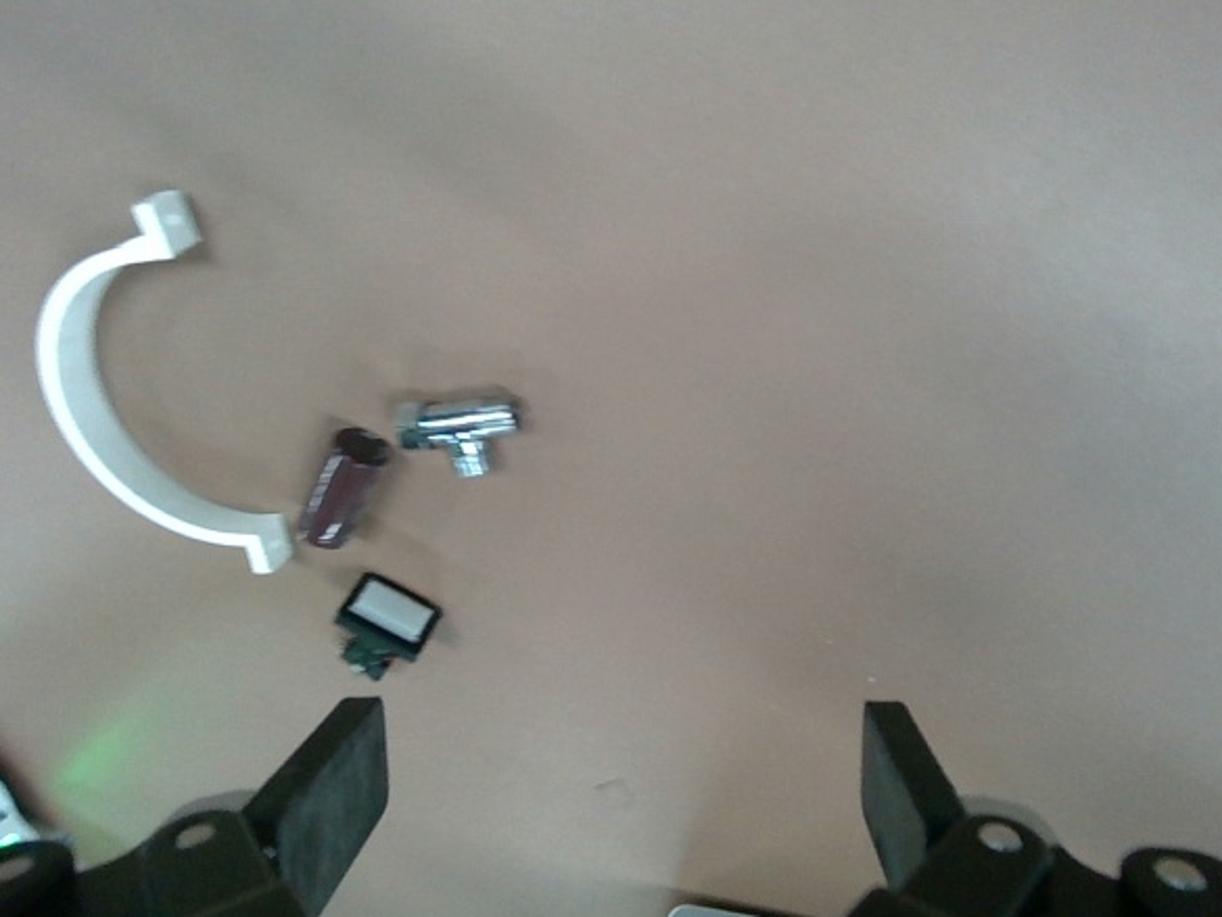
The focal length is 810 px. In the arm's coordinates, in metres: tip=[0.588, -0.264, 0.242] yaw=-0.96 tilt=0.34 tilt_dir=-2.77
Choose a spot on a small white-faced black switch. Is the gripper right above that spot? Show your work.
Small white-faced black switch: at (391, 621)
Where the gripper would land: (693, 362)
Offset right in the image ≈ -0.166 m
Offset up in the image ≈ -0.143 m
Image right, in the arm's axes = (cos(yaw), sin(yaw)) = (cos(-0.96), sin(-0.96)) = (0.574, -0.819)
Image up, in the arm's axes = (-sin(yaw), cos(yaw)) = (0.819, 0.574)
Move = offset right · image right + offset up · image up = -0.166 · (0.574, -0.819) + (-0.143) · (0.819, 0.574) = (-0.212, 0.054) m
Target = tip + move = (0.588, -0.264) + (-0.212, 0.054) = (0.376, -0.210) m
Length of the move = √((-0.212)² + 0.054²) = 0.219 m
Lined up (within 0.02 m)? 0.219 ≥ 0.02, so no
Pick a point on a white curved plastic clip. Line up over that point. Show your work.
White curved plastic clip: at (95, 420)
Where the gripper would land: (693, 362)
Offset right in the image ≈ -0.313 m
Offset up in the image ≈ -0.030 m
Image right, in the arm's axes = (cos(yaw), sin(yaw)) = (cos(-0.96), sin(-0.96)) = (0.574, -0.819)
Image up, in the arm's axes = (-sin(yaw), cos(yaw)) = (0.819, 0.574)
Move = offset right · image right + offset up · image up = -0.313 · (0.574, -0.819) + (-0.030) · (0.819, 0.574) = (-0.204, 0.239) m
Target = tip + move = (0.588, -0.264) + (-0.204, 0.239) = (0.384, -0.025) m
Length of the move = √((-0.204)² + 0.239²) = 0.314 m
Lined up to begin with (within 0.02 m)? 0.314 ≥ 0.02, so no
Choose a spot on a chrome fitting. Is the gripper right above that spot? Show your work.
Chrome fitting: at (464, 429)
Where the gripper would land: (693, 362)
Offset right in the image ≈ -0.111 m
Offset up in the image ≈ -0.029 m
Image right, in the arm's axes = (cos(yaw), sin(yaw)) = (cos(-0.96), sin(-0.96)) = (0.574, -0.819)
Image up, in the arm's axes = (-sin(yaw), cos(yaw)) = (0.819, 0.574)
Move = offset right · image right + offset up · image up = -0.111 · (0.574, -0.819) + (-0.029) · (0.819, 0.574) = (-0.087, 0.074) m
Target = tip + move = (0.588, -0.264) + (-0.087, 0.074) = (0.501, -0.190) m
Length of the move = √((-0.087)² + 0.074²) = 0.114 m
Lined up (within 0.02 m)? 0.114 ≥ 0.02, so no
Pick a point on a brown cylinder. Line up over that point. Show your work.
Brown cylinder: at (345, 485)
Where the gripper would land: (693, 362)
Offset right in the image ≈ -0.174 m
Offset up in the image ≈ -0.058 m
Image right, in the arm's axes = (cos(yaw), sin(yaw)) = (cos(-0.96), sin(-0.96)) = (0.574, -0.819)
Image up, in the arm's axes = (-sin(yaw), cos(yaw)) = (0.819, 0.574)
Move = offset right · image right + offset up · image up = -0.174 · (0.574, -0.819) + (-0.058) · (0.819, 0.574) = (-0.147, 0.109) m
Target = tip + move = (0.588, -0.264) + (-0.147, 0.109) = (0.441, -0.155) m
Length of the move = √((-0.147)² + 0.109²) = 0.183 m
Lined up to begin with (within 0.02 m)? 0.183 ≥ 0.02, so no
